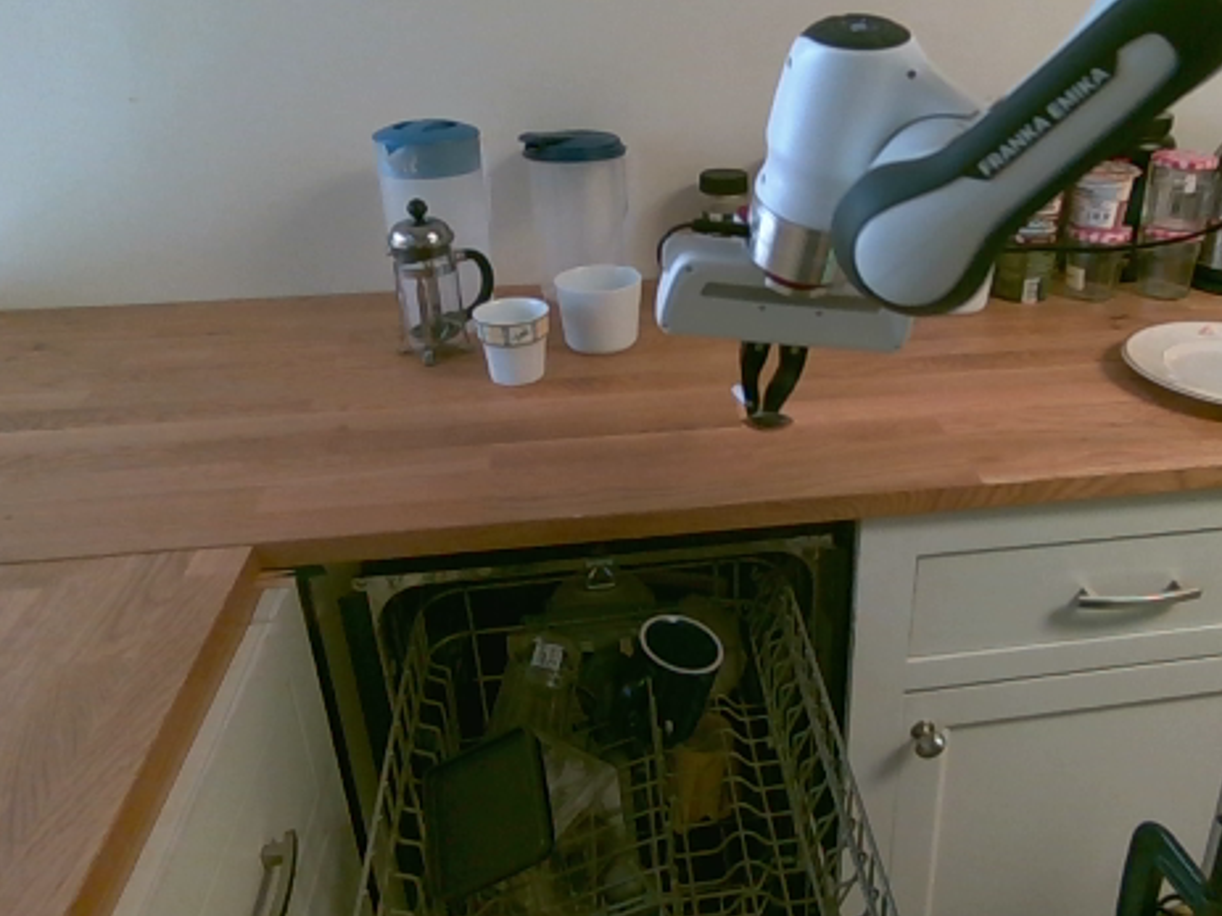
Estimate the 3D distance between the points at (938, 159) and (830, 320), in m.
0.246
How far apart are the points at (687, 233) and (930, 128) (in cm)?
20.3
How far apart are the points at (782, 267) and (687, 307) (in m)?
0.088
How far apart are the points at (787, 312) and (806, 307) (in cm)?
1.5
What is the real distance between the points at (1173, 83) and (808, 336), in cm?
35.8
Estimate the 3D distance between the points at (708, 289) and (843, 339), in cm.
12.0
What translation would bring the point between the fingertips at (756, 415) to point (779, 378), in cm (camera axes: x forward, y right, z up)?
-4.1, 1.9, 3.1
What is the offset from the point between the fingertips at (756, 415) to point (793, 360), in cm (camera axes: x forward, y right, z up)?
-5.3, 2.9, 4.6
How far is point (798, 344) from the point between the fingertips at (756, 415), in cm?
9.3
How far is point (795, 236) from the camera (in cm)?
75.9
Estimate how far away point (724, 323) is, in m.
0.835
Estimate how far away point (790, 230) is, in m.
0.758
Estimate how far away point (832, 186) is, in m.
0.733
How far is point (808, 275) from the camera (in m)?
0.780
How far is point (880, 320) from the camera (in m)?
0.844
